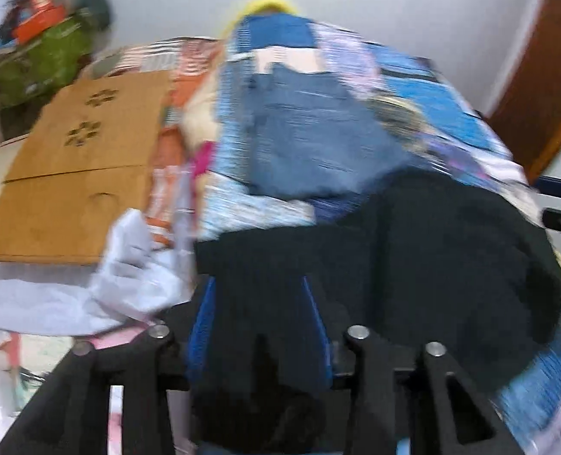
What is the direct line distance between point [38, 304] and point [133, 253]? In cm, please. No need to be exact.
~24 cm
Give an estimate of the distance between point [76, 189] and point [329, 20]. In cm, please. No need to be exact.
It comes to 150 cm.
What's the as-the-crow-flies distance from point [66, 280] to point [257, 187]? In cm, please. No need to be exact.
approx 34 cm
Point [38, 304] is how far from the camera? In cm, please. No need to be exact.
That's 28 cm.
